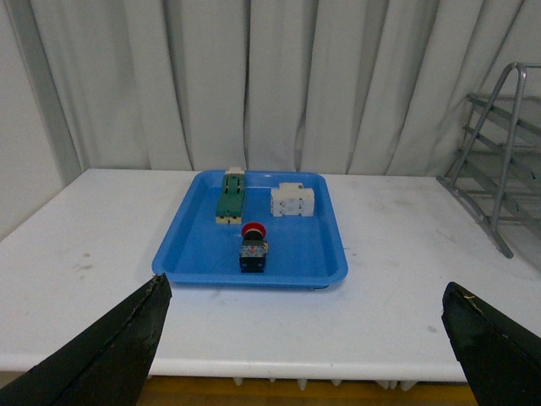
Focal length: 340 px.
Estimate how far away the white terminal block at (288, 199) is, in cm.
59.3
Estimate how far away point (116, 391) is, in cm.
7.4
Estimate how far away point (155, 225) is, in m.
0.600
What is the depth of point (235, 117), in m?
0.693
